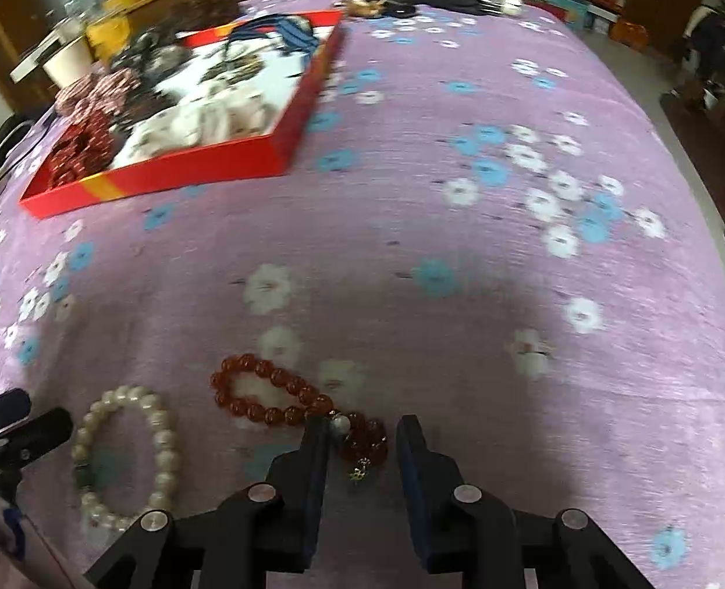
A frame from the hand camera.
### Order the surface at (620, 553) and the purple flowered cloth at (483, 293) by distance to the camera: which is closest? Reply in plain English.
The surface at (620, 553), it seems.

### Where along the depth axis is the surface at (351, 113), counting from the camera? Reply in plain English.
I'd say 22.4 centimeters.

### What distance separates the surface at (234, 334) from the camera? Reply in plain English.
Looks like 14.9 centimeters.

